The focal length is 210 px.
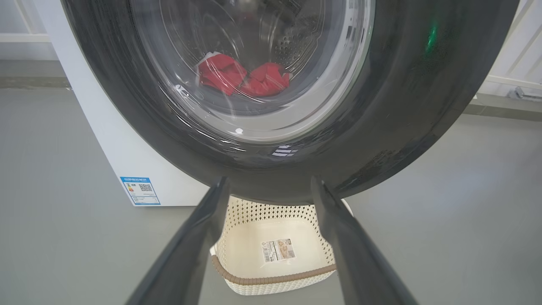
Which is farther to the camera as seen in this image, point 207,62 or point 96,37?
point 207,62

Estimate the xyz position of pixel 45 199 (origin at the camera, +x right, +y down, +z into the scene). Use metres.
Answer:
(-0.663, 0.101, 0.577)

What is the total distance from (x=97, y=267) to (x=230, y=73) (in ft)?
1.742

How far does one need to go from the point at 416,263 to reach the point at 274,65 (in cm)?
62.2

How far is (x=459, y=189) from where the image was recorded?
79.2 cm

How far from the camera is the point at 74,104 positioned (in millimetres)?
961

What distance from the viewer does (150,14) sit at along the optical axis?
1.013ft

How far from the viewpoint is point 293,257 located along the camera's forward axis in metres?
0.528

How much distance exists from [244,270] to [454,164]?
3.342 ft

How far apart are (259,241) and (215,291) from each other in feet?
0.507

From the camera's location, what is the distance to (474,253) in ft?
1.928

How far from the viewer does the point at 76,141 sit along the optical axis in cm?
77.5

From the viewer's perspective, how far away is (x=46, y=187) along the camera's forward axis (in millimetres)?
609

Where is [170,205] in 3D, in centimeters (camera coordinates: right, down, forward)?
(-28.1, 11.4, 57.5)

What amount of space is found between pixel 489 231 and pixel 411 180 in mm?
275

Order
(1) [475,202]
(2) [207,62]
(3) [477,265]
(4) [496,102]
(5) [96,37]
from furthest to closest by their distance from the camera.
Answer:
(4) [496,102] → (1) [475,202] → (3) [477,265] → (2) [207,62] → (5) [96,37]

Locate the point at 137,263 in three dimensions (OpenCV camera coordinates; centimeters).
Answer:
(-31.7, 23.3, 48.1)

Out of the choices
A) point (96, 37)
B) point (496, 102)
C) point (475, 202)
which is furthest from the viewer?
point (496, 102)

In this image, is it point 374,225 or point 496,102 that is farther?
point 496,102

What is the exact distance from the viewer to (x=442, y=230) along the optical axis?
0.640 meters

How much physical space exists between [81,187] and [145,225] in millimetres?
275

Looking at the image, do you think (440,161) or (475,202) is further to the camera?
(440,161)

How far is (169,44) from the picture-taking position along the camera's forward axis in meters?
0.347
